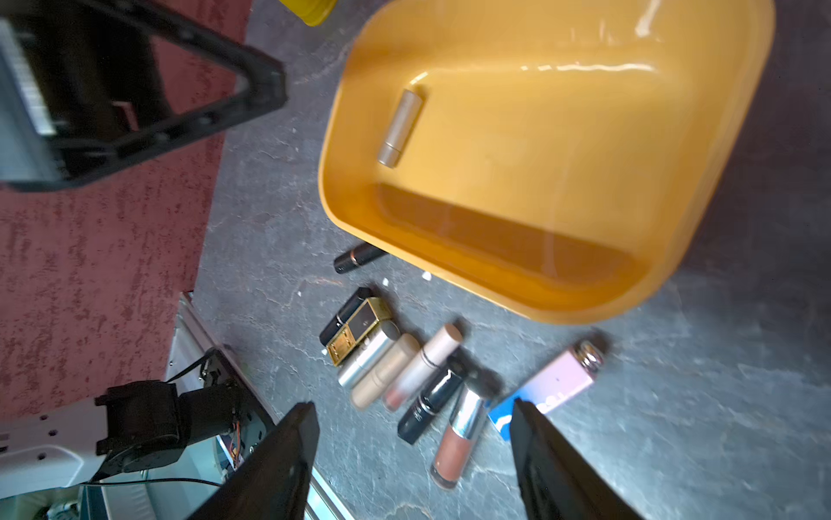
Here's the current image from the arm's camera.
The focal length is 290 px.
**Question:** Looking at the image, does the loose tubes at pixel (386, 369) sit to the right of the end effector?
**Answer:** no

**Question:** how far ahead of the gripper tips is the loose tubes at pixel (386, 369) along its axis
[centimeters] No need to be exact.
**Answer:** 12 cm

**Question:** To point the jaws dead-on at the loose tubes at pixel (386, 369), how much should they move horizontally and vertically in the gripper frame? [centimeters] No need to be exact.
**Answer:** 2 cm to the left, then 11 cm down

